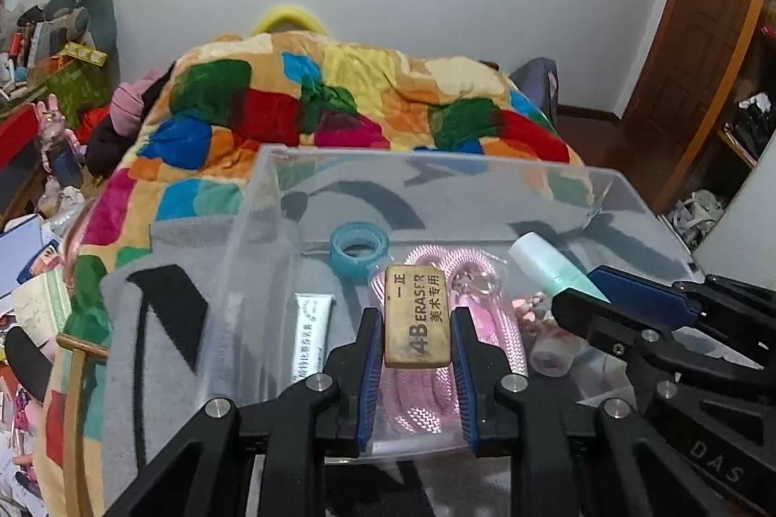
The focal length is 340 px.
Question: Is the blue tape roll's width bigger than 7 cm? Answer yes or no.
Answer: No.

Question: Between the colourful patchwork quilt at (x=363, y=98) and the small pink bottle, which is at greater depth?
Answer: The colourful patchwork quilt.

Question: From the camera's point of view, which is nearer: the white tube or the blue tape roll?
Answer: The white tube.

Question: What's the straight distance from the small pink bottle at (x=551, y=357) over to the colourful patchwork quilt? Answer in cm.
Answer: About 66.4 cm.

